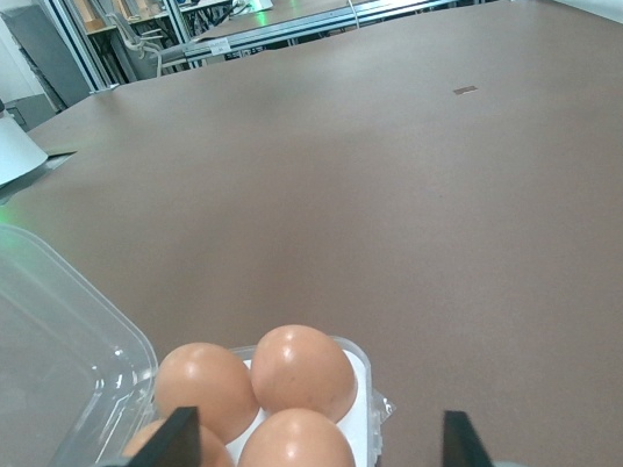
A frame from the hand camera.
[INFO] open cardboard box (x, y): Not in the image
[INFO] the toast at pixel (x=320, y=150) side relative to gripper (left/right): Not in the image
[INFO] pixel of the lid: (x=50, y=336)
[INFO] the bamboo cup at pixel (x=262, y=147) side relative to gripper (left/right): No bamboo cup visible
